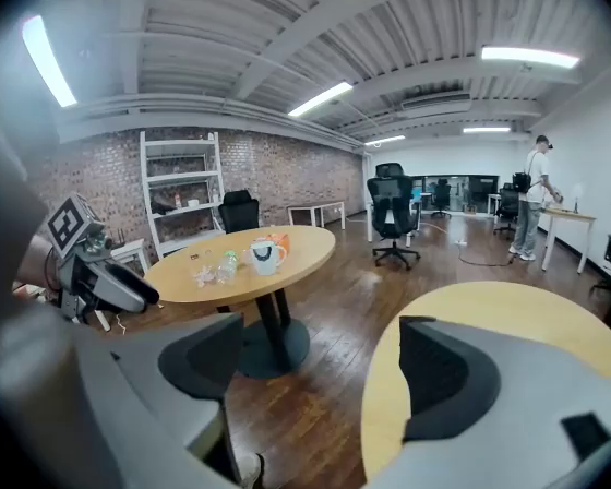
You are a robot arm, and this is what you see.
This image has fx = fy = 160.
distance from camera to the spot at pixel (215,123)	2.30 m.
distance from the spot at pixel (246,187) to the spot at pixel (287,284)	2.99 m.
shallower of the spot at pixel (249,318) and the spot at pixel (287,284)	The spot at pixel (287,284).
